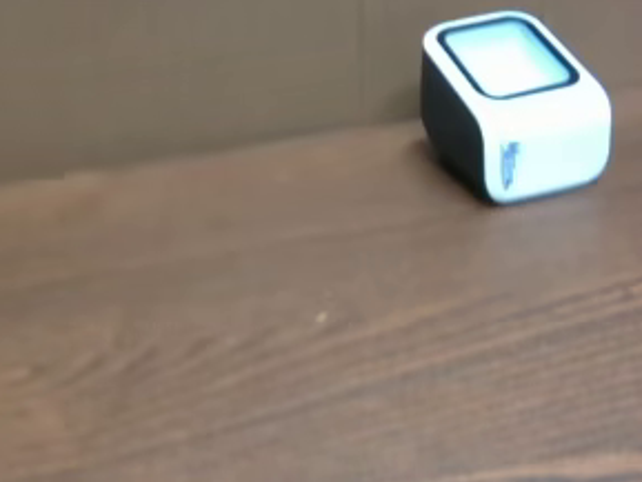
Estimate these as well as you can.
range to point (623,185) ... 51.9 cm
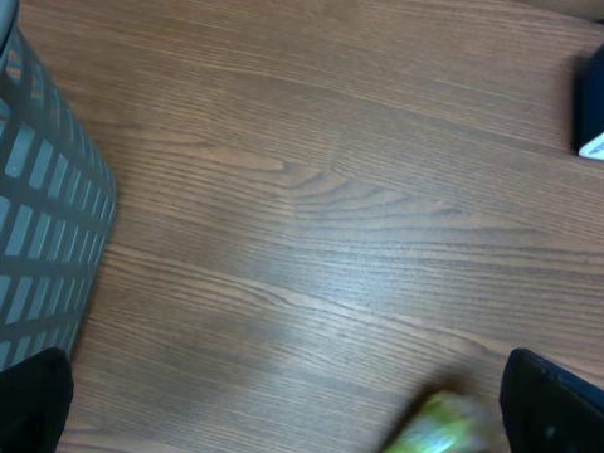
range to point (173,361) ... 37.1 cm
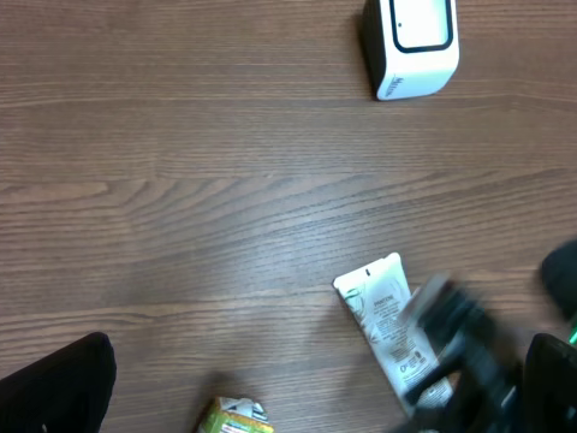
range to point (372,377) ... 39.5 cm
